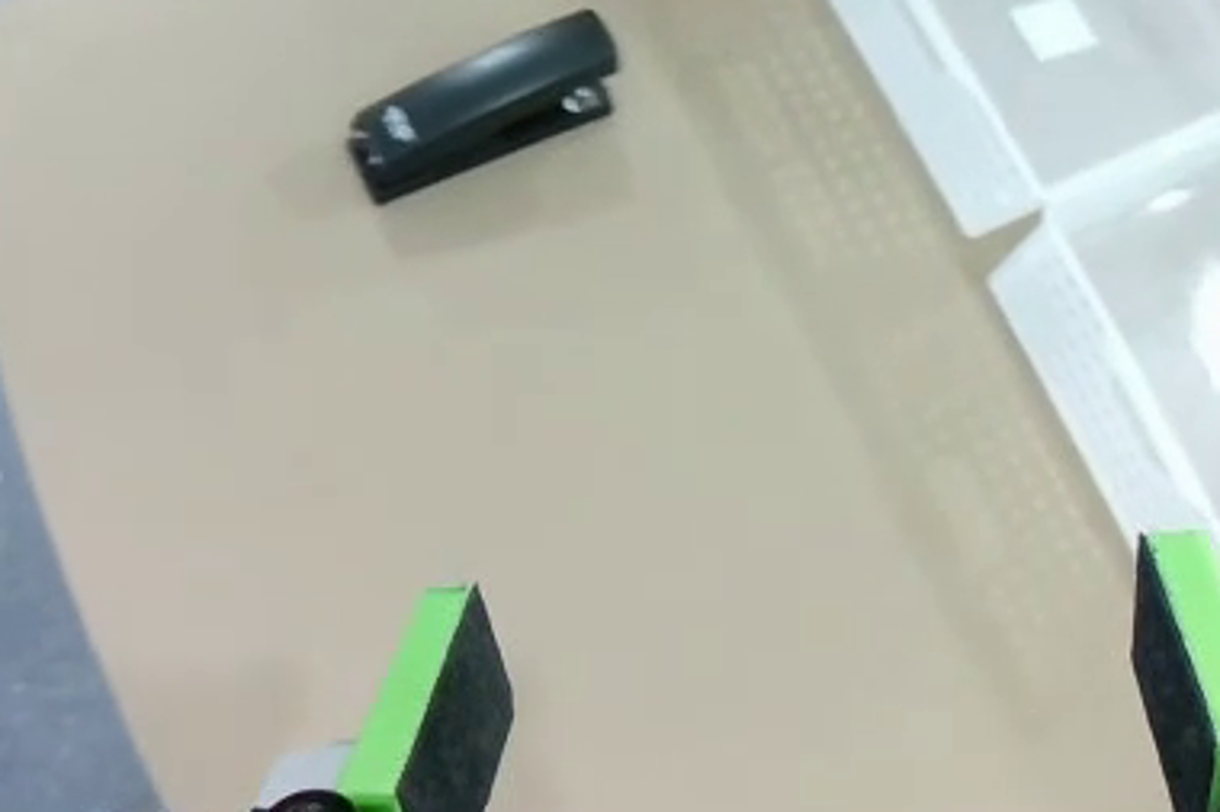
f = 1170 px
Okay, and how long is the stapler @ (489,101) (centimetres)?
11.8 centimetres
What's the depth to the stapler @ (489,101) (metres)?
0.468 metres
